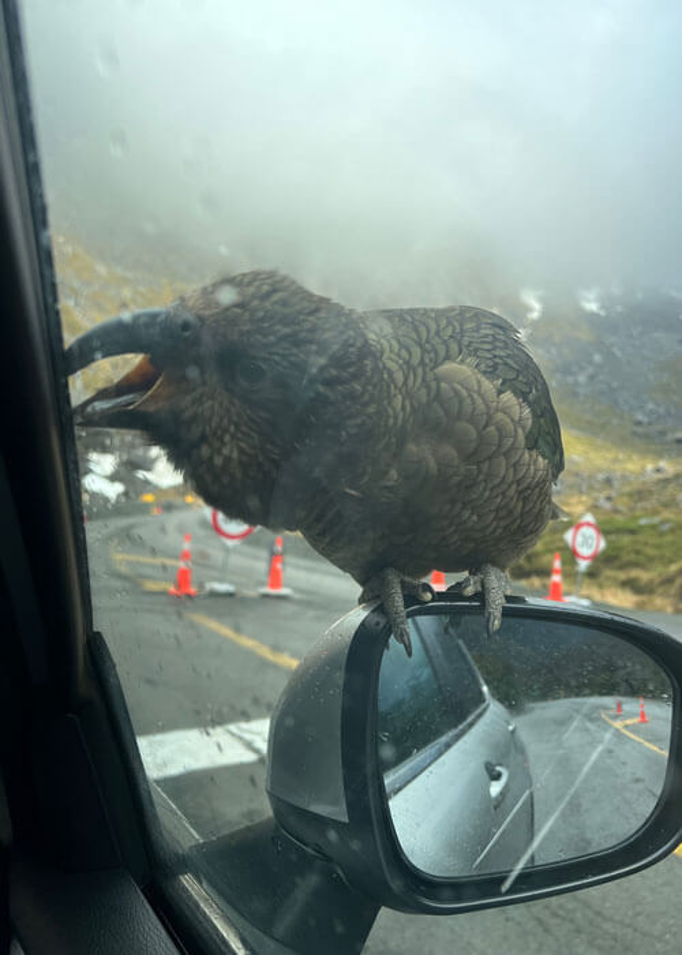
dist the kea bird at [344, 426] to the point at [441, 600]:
16 centimeters.
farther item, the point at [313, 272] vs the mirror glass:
The mirror glass.
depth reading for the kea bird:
64 centimeters.
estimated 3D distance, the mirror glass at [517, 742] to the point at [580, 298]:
28 centimeters.
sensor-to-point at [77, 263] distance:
60 centimeters.
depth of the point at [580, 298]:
66 centimeters.
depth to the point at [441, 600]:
74 centimeters.
